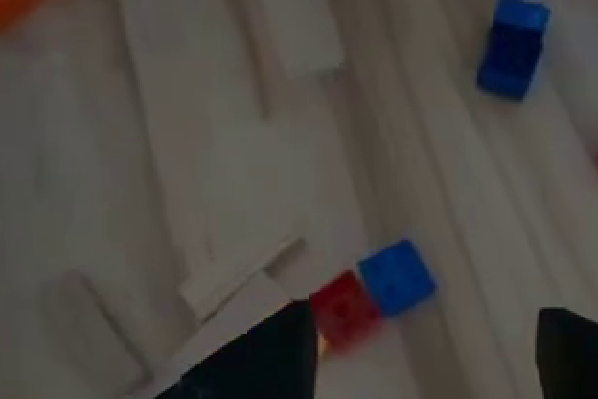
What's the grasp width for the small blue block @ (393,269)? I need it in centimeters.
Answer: About 3.1 cm.
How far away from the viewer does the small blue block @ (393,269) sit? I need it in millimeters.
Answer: About 338 mm.
